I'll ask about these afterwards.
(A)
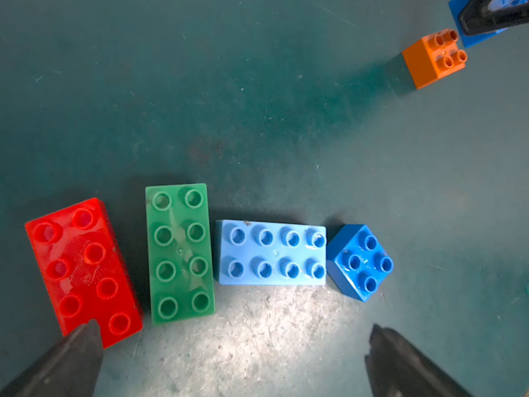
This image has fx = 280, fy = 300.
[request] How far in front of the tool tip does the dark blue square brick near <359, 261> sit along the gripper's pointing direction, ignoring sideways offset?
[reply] 65 mm
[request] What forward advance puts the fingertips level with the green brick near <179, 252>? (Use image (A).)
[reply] 48 mm
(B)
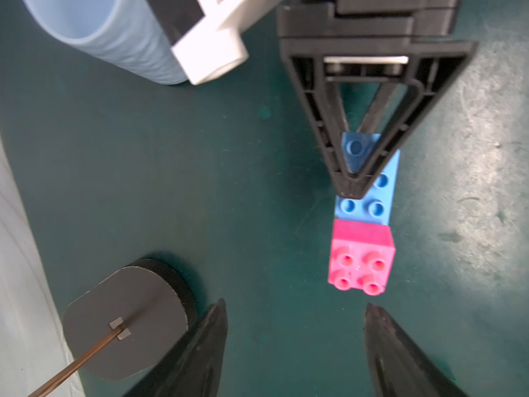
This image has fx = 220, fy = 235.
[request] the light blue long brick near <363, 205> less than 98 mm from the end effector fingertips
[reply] yes
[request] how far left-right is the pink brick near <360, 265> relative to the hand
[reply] right: 33 mm
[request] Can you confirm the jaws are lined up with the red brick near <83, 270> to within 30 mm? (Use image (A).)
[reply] no
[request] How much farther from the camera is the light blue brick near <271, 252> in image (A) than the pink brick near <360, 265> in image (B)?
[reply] 36 mm
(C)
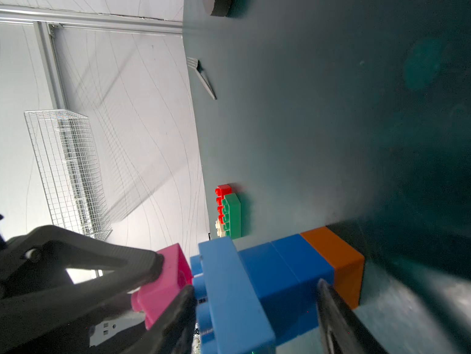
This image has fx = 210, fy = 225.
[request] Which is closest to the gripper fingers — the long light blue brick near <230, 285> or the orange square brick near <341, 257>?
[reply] the long light blue brick
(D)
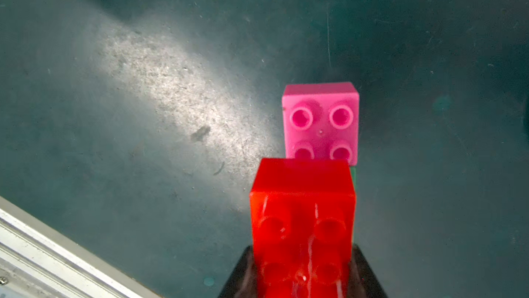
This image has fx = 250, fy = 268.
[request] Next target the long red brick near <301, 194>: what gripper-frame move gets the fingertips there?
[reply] right: 2 mm, up: 35 mm, back: 4 mm
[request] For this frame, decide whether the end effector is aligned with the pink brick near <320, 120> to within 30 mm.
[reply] no
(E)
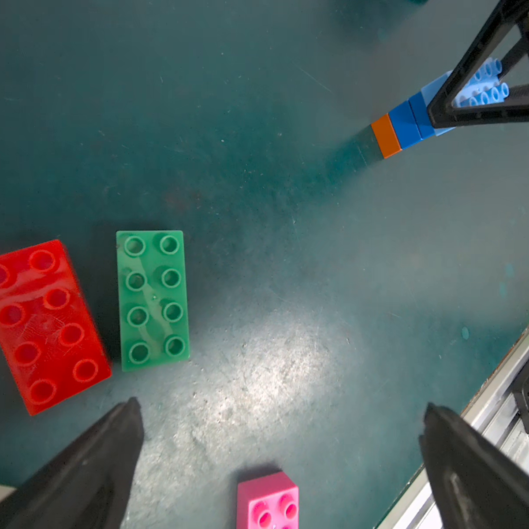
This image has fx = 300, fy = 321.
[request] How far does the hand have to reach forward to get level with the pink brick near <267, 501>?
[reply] 26 mm
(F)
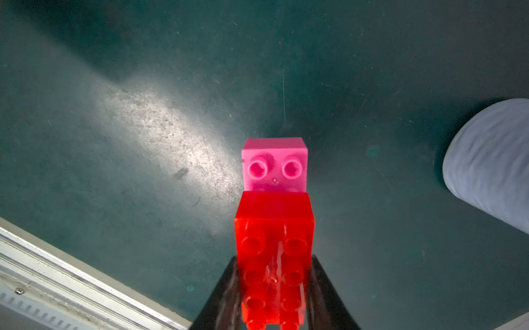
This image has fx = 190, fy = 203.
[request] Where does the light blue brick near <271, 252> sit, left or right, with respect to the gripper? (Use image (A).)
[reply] right
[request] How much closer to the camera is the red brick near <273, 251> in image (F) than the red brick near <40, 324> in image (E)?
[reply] 47 mm
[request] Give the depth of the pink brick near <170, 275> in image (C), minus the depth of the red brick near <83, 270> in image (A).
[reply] -24 mm
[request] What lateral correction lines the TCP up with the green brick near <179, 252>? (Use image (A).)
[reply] left: 28 mm
